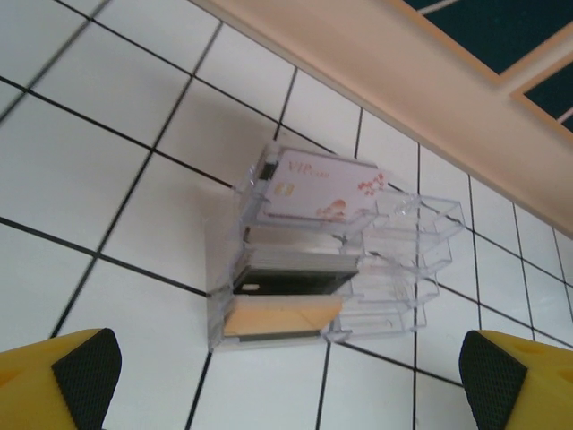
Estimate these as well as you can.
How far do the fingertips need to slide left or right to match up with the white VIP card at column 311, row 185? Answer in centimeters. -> In the left-right direction, the white VIP card at column 311, row 185 is displaced from the claw by 1.5 centimeters right.
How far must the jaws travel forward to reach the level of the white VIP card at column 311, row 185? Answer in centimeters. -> The forward distance from the fingertips along the gripper's axis to the white VIP card at column 311, row 185 is 14.4 centimeters.
